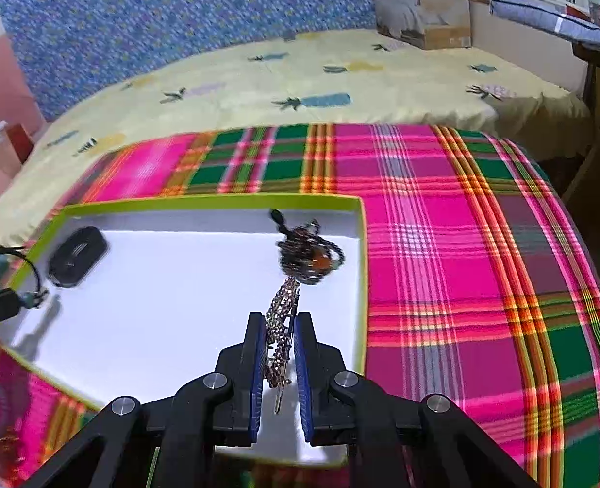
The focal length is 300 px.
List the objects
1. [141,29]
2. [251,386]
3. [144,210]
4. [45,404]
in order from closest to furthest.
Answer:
1. [251,386]
2. [45,404]
3. [144,210]
4. [141,29]

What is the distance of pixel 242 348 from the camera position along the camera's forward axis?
92 mm

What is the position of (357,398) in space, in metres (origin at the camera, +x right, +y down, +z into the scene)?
(0.016, 0.041, 0.072)

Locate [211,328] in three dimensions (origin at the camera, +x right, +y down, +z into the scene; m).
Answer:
(-0.051, 0.050, 0.165)

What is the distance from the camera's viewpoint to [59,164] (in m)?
0.57

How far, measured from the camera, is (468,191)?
0.22m

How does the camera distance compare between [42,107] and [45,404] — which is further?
[42,107]

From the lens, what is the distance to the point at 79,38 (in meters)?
0.80

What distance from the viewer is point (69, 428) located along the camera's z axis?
4.60 inches

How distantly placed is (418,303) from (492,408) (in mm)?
77

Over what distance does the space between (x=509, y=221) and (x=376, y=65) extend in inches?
30.24

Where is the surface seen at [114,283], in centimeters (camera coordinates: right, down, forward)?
(-14.1, 3.0, 19.6)

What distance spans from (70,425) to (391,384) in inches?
7.60

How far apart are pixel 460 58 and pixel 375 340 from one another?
3.967 ft

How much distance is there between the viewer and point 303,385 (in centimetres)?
7.9

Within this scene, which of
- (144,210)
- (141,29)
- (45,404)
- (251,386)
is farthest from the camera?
(141,29)

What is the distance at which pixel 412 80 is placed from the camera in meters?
0.65

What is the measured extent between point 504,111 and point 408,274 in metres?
0.63

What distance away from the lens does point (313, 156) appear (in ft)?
0.92

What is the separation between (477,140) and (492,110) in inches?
15.28

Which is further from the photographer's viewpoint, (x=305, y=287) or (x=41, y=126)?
(x=41, y=126)

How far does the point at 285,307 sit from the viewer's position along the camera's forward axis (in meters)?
0.13

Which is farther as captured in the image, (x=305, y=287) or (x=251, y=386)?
(x=305, y=287)
